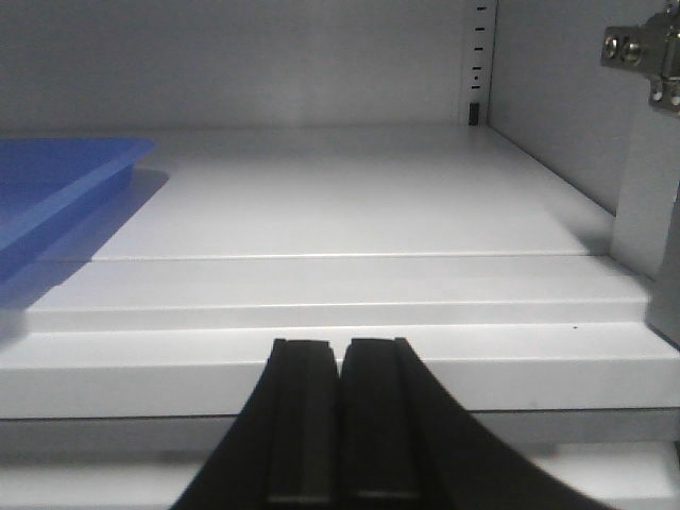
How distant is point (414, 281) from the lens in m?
0.229

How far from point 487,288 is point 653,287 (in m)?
0.064

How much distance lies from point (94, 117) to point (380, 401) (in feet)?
1.971

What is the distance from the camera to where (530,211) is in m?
0.311

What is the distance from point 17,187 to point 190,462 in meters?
0.264

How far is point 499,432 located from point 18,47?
0.609 metres

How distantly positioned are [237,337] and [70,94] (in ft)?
1.640

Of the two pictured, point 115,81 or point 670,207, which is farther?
point 115,81

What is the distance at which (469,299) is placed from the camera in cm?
21.8

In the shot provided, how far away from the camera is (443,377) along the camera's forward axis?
0.192 metres

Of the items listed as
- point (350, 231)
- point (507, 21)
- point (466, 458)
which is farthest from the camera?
point (507, 21)

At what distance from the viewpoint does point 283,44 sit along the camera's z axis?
56.3 cm

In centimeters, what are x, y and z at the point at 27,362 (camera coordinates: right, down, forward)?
(-11.3, 4.5, 19.2)

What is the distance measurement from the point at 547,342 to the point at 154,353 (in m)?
0.149

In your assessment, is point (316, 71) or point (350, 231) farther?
point (316, 71)

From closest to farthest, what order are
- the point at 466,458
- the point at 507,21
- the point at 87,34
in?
the point at 466,458, the point at 507,21, the point at 87,34

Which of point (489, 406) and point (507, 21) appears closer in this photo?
point (489, 406)

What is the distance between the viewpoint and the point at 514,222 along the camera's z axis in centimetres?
29.7

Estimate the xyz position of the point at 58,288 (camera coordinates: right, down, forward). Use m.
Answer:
(-0.120, 0.021, 0.227)

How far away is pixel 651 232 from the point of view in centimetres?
23.2

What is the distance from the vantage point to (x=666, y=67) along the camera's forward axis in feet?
0.633

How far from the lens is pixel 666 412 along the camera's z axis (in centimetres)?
20.6

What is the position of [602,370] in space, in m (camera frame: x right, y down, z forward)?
(0.097, 0.049, 0.195)
